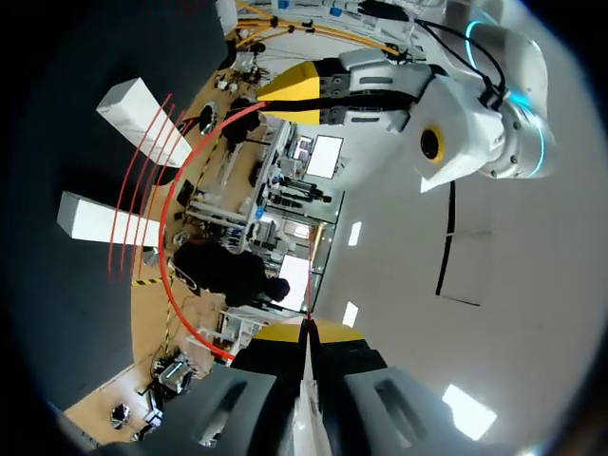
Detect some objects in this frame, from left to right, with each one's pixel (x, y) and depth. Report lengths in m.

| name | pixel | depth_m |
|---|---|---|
| bright monitor screen | [294, 270] | 2.277 |
| bright monitor screen | [326, 149] | 2.451 |

